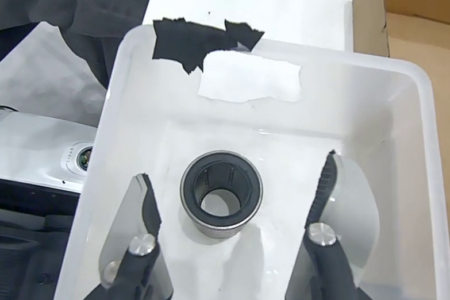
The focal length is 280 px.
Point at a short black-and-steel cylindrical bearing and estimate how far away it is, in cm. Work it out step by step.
Position in the image: (220, 225)
Edge pixels: (190, 218), (252, 164)
Size in the image = √((252 - 190)² + (218 - 164)²) = 82 px
True size ≈ 5.2 cm
Distance from the camera = focal length · true size / size in the image = 280 · 5.2 / 82 = 17.8 cm
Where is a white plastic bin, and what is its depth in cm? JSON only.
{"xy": [430, 156], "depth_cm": 16.2}
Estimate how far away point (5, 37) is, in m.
0.413
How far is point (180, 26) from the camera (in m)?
0.166
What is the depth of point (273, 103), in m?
0.228
